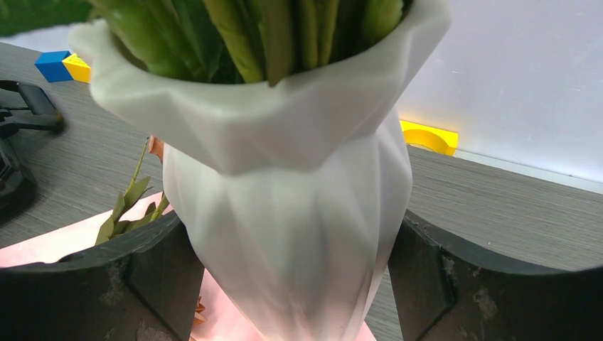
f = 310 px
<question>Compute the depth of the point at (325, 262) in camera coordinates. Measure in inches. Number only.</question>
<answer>3.2</answer>
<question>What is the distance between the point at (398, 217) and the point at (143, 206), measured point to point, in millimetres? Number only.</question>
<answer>289</answer>
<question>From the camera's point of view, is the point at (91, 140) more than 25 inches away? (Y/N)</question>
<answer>N.</answer>
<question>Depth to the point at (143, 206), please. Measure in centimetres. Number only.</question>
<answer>30.9</answer>
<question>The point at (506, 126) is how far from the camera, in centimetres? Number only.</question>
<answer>33.1</answer>
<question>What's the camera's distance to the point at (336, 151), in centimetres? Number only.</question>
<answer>6.8</answer>
